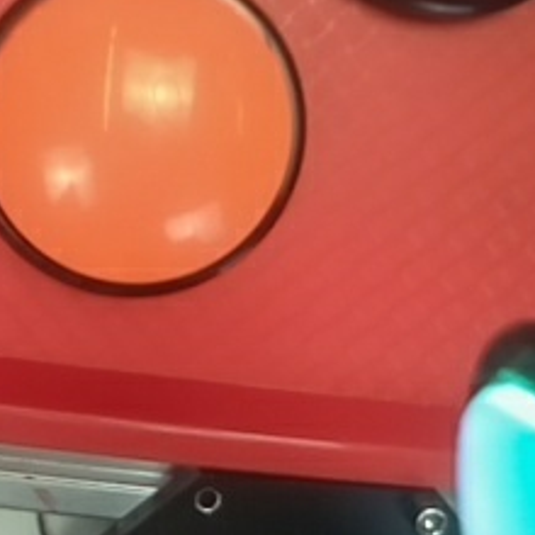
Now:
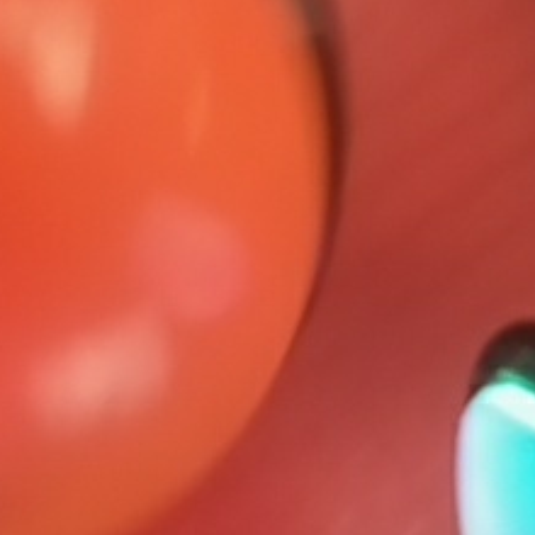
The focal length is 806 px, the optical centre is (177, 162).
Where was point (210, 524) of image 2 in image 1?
[261, 326]
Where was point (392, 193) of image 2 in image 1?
[334, 152]
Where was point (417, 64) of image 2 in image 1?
[338, 92]
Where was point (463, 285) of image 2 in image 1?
[374, 196]
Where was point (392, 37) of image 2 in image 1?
[326, 81]
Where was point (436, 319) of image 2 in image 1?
[363, 214]
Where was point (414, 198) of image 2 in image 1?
[344, 154]
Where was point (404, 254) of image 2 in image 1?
[343, 182]
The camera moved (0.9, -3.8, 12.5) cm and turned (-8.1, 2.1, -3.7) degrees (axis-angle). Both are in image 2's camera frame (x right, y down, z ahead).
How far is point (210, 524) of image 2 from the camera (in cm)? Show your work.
Same point in image 1: (261, 326)
Lens distortion: small
Without the rotation = (261, 326) rotated by (8.1, -2.1, 3.7) degrees = (223, 214)
Parallax in y = 214 - 524 = -310 px
Pixels from centre = 214 - 162 = 52 px
Depth = (focal length * move down - pixels from centre * move ahead) / parallax = (806 * (-3.8) - 52 * 12.5) / (-310) = (-3062.8 - 650) / (-310) = -3712.8 / (-310) = 12.0 cm
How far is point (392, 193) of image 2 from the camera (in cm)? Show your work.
Same point in image 1: (334, 152)
Lens distortion: small
Without the rotation = (334, 152) rotated by (8.1, -2.1, 3.7) degrees = (309, 47)
Parallax in y = 47 - 193 = -146 px
Pixels from centre = 47 - 162 = -115 px
Depth = (focal length * move down - pixels from centre * move ahead) / parallax = (806 * (-3.8) - (-115) * 12.5) / (-146) = (-3062.8 - (-1437.5)) / (-146) = -1625.3 / (-146) = 11.1 cm
